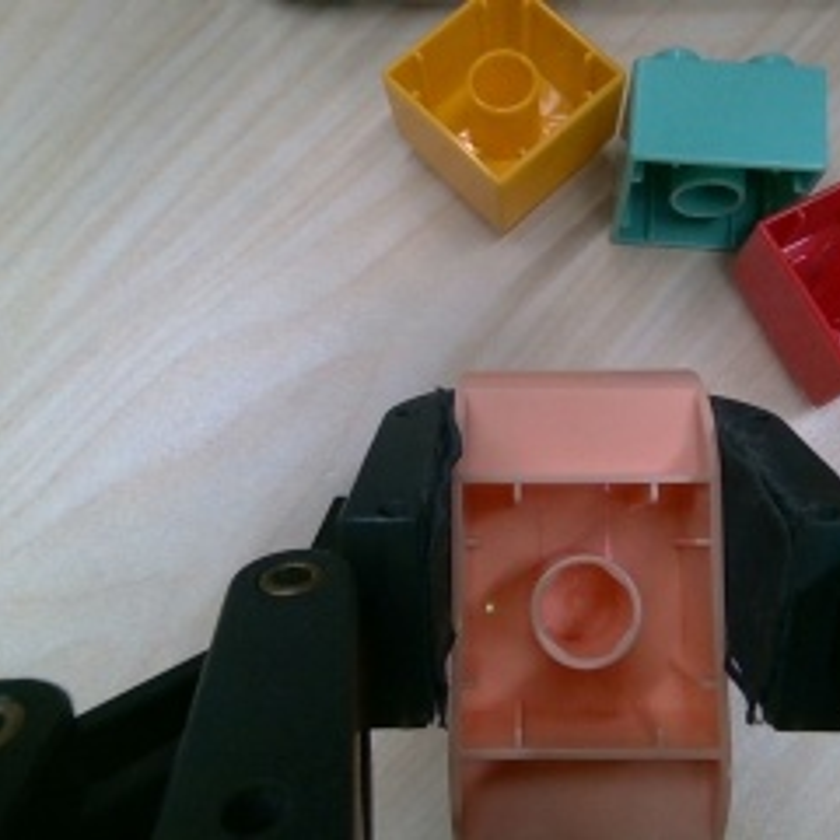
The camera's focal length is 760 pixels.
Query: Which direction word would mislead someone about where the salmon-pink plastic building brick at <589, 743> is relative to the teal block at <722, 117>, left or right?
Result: right
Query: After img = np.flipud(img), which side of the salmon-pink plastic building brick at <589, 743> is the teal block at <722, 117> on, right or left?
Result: right
